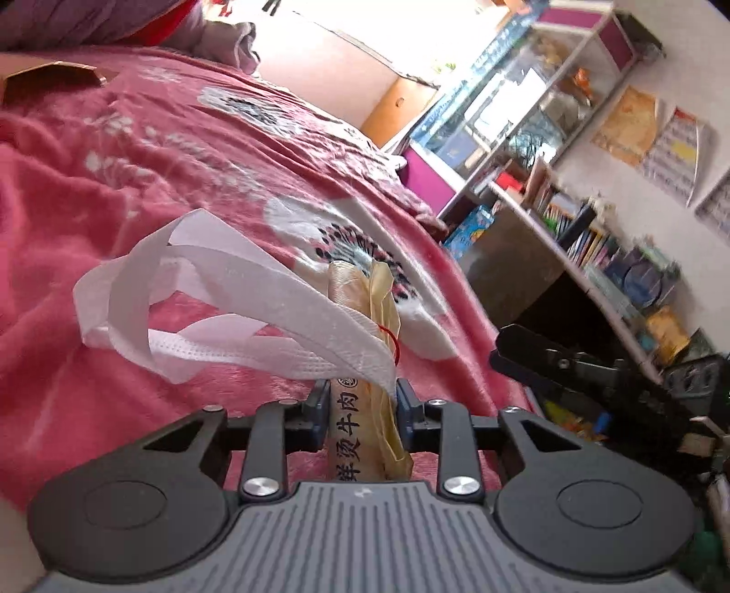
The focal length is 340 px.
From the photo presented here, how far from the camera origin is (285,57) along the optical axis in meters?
2.58

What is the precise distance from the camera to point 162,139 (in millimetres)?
311

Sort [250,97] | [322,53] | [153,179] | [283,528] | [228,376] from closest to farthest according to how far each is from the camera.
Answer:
[283,528] → [228,376] → [153,179] → [250,97] → [322,53]

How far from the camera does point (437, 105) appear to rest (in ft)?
6.56

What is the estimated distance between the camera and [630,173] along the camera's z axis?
3.790ft

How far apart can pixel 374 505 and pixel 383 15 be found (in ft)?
12.34

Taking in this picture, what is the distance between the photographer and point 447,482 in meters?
0.06

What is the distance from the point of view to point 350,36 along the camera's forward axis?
2.59 metres

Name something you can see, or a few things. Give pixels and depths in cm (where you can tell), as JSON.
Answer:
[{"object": "bag", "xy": [365, 411], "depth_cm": 12.6}, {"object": "pink blanket", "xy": [137, 182], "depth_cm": 23.8}, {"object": "thin red thread", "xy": [398, 353]}]

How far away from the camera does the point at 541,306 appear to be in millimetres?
930

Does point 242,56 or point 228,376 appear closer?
point 228,376

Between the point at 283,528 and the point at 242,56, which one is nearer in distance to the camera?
the point at 283,528

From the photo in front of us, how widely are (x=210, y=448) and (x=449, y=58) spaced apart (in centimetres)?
320.9

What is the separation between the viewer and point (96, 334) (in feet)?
0.41

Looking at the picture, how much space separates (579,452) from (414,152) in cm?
234.2

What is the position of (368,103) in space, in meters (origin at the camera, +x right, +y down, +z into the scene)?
(0.077, -2.101, 3.143)

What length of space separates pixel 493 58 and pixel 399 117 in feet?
3.97

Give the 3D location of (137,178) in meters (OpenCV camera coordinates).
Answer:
(-0.199, -0.111, 0.240)
